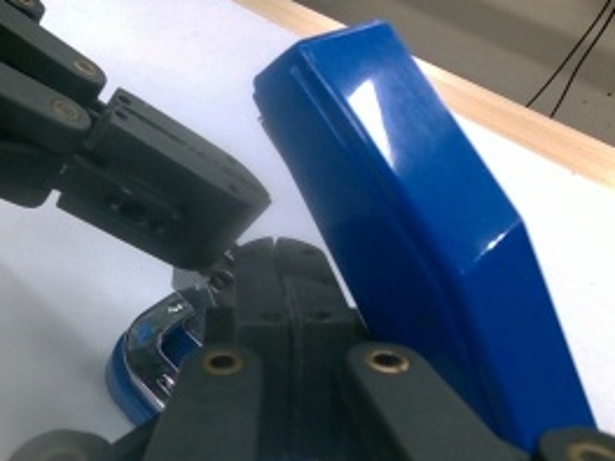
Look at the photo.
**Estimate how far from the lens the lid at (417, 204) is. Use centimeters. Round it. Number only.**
7

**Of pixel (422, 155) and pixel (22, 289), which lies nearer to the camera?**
pixel (422, 155)

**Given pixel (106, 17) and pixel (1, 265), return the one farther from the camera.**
pixel (106, 17)

